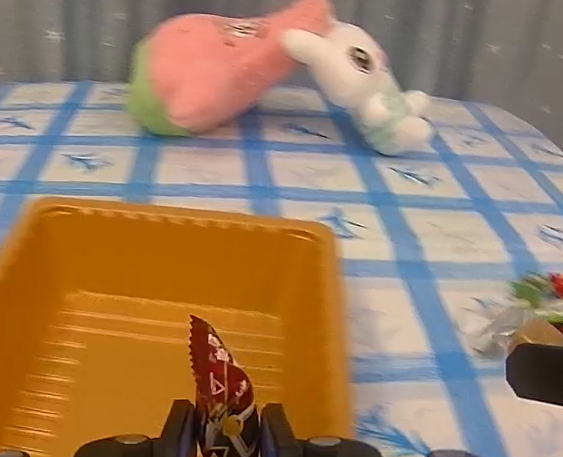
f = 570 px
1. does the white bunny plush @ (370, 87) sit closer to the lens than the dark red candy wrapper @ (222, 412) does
No
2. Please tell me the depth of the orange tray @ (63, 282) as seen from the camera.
38.9 centimetres
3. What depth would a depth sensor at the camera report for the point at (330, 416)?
25.8 centimetres
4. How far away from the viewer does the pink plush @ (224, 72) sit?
58.5 centimetres
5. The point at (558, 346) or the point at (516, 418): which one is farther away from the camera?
The point at (516, 418)
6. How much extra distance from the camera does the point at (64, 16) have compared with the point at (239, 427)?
63.8 centimetres
